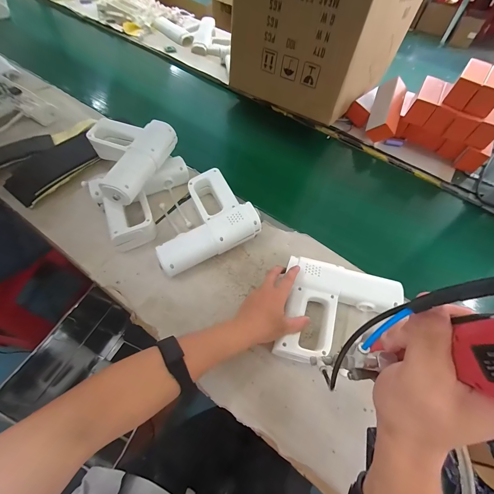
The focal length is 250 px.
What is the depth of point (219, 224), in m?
0.507
